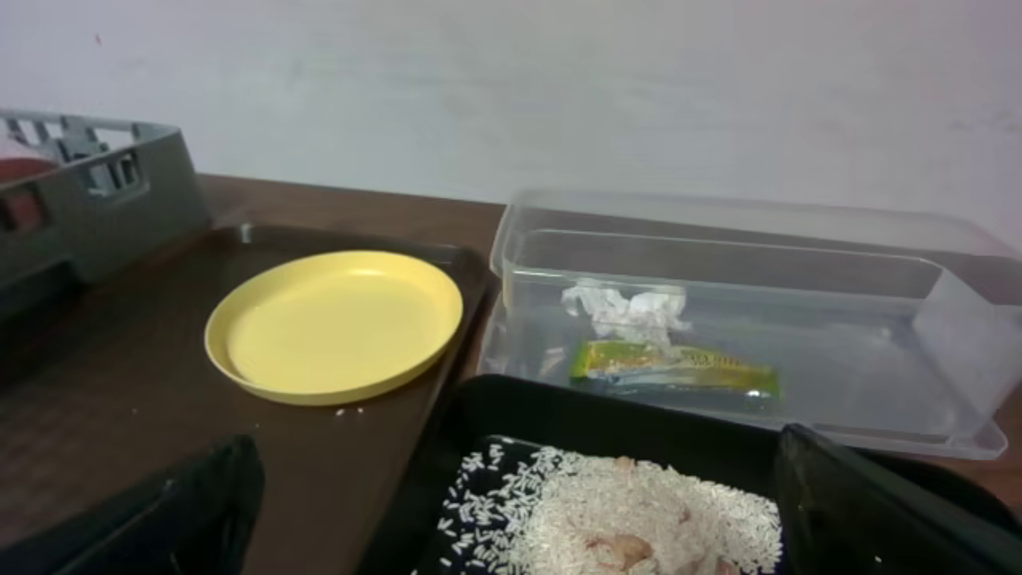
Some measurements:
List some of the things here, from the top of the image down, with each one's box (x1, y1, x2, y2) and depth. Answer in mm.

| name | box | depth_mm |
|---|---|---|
| gray plastic basket | [0, 109, 209, 319] | 473 |
| clear plastic container | [479, 192, 1022, 458] | 396 |
| brown serving tray | [0, 224, 489, 575] | 338 |
| yellow plate | [206, 251, 461, 406] | 400 |
| crumpled white tissue | [562, 280, 691, 350] | 370 |
| yellow green snack wrapper | [570, 340, 779, 398] | 344 |
| black tray | [358, 375, 1022, 575] | 307 |
| white rice | [438, 444, 781, 575] | 263 |

